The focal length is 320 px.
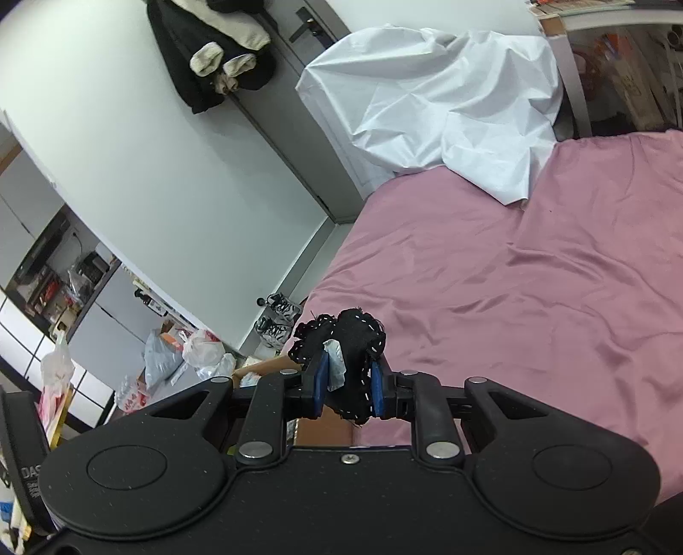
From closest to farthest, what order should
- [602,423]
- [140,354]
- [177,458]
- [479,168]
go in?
1. [177,458]
2. [602,423]
3. [479,168]
4. [140,354]

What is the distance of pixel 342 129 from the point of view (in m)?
0.788

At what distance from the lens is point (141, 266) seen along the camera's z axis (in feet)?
3.758

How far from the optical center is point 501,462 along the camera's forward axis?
0.049 metres

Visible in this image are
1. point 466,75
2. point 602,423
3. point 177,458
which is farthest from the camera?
point 466,75

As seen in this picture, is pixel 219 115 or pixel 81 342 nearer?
pixel 219 115

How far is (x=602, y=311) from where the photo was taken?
0.817 ft

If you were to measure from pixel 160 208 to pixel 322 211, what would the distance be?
3.028 ft

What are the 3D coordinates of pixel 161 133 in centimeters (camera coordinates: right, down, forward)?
(-85.4, -66.9, 114.9)

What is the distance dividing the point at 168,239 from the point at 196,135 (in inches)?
20.30

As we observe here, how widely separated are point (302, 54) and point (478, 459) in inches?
54.32

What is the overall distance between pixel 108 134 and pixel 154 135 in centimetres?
22.6

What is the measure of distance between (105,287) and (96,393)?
1.060 meters

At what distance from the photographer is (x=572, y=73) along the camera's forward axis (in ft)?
1.306

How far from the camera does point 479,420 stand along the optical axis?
0.239 ft

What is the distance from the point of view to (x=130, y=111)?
102.1 cm

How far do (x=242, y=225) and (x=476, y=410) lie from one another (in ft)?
5.042

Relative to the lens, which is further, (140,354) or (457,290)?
(140,354)

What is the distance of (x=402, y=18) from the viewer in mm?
746

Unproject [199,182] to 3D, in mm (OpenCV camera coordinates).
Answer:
(-694, -458, 1313)

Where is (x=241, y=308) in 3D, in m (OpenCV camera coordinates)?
(-0.523, 0.133, 1.481)

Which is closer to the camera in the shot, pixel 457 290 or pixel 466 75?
pixel 457 290

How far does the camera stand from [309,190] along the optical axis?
174.5 cm
